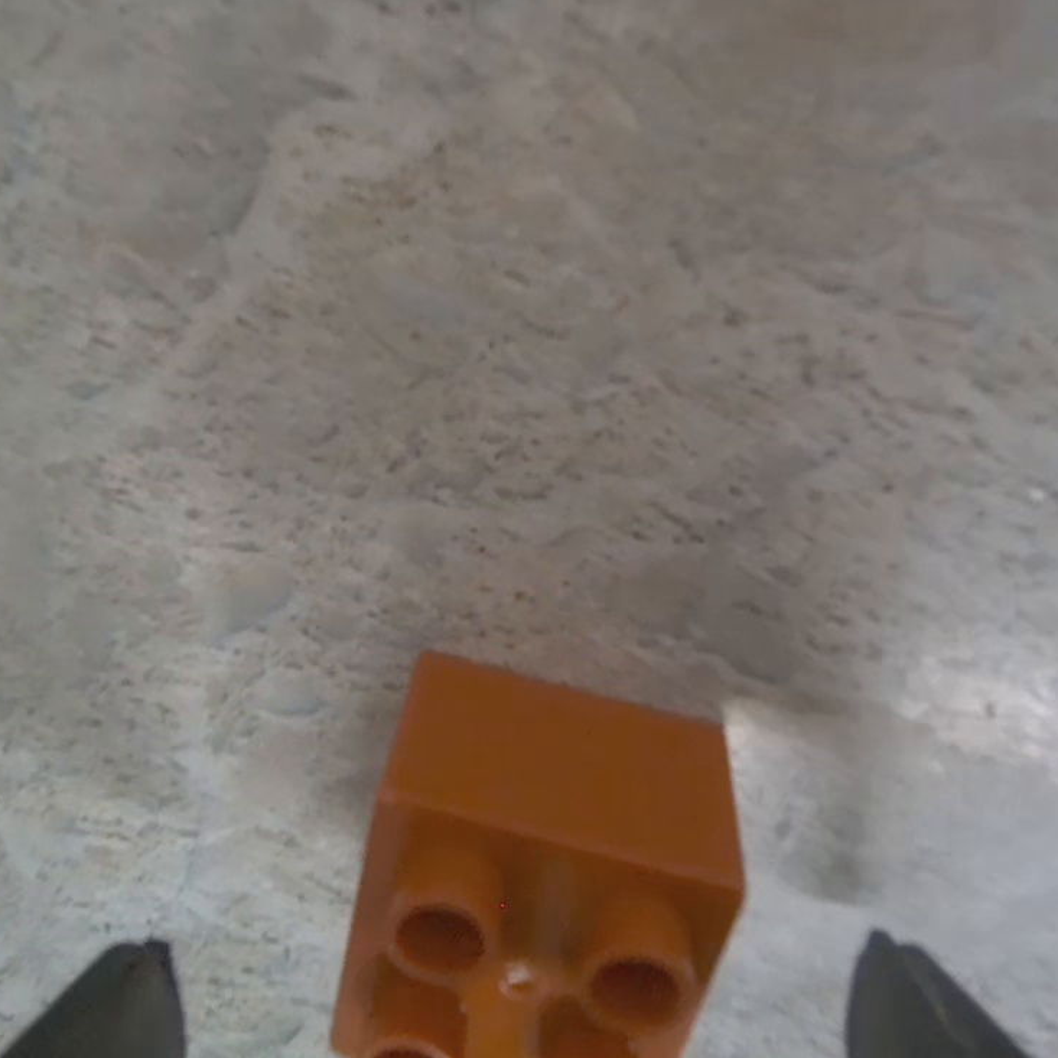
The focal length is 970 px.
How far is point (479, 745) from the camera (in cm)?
8.4
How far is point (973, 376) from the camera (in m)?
0.077
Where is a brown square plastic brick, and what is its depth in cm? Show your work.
Pixel: (560, 829)
Endpoints: (364, 867), (718, 958)
Span in the image = √((718 − 364)² + (958 − 867)²) = 366 px
Physical span ≈ 3.0 cm
Depth = focal length × physical span ÷ span in the image = 970 × 3.0 ÷ 366 = 8.0 cm
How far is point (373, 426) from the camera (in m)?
0.084
